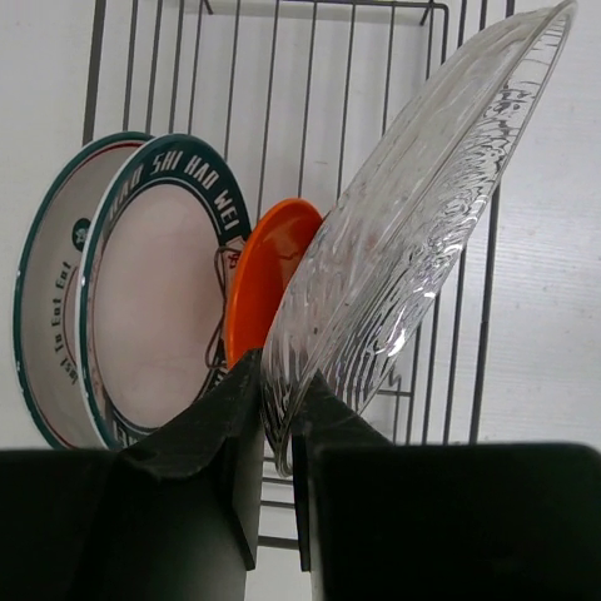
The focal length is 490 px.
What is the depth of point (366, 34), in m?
0.398
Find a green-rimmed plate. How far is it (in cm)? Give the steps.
Location: (44, 322)
Opposite edges: (46, 439), (94, 141)
Size in pixels = √((94 - 46)² + (439 - 141)²) = 302 px
Real size ≈ 14.5 cm
Distance = focal length · real size / size in pixels = 490 · 14.5 / 302 = 23.5 cm
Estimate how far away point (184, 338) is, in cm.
31.6
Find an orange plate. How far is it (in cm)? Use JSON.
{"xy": [281, 238], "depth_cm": 30.7}
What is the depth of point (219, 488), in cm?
6.0
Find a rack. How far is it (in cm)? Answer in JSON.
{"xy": [291, 87], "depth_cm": 40.1}
